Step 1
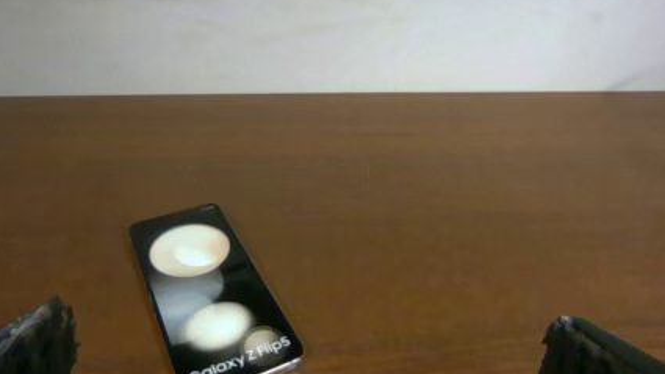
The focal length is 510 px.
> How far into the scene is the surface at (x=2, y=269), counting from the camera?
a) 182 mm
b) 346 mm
b) 346 mm
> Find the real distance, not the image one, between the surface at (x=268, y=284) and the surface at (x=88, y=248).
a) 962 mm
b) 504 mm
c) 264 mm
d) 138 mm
d) 138 mm
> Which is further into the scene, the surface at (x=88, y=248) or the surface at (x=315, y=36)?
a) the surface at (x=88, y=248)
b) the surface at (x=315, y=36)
b) the surface at (x=315, y=36)
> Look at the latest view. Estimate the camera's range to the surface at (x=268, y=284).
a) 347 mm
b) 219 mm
a) 347 mm
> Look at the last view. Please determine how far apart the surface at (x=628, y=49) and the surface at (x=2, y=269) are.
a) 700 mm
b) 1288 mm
a) 700 mm
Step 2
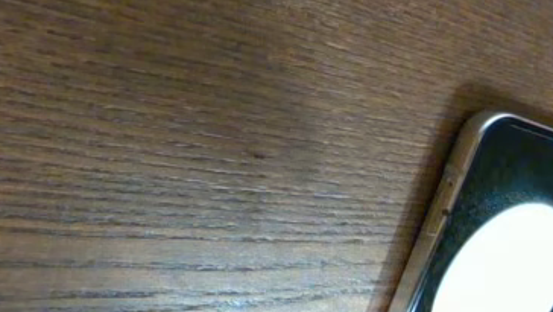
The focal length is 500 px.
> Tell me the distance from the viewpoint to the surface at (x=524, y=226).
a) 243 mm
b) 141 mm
b) 141 mm
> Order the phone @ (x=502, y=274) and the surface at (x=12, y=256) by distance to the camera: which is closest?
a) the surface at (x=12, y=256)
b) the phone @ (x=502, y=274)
a) the surface at (x=12, y=256)
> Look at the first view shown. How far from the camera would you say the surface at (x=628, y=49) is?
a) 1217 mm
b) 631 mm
b) 631 mm
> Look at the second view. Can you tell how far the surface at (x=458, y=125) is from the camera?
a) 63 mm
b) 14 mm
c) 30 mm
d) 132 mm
d) 132 mm
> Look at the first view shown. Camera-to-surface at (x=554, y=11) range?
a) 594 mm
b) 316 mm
a) 594 mm
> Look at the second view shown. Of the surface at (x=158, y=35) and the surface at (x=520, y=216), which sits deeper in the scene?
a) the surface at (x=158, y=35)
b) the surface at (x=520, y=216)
b) the surface at (x=520, y=216)
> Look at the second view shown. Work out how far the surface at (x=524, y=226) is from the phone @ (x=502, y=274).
15 mm
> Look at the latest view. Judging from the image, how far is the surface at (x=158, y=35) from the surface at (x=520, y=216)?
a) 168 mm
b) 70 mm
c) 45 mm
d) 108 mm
d) 108 mm
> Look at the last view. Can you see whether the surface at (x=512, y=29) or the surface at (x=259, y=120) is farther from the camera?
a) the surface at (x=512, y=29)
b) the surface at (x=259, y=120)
a) the surface at (x=512, y=29)
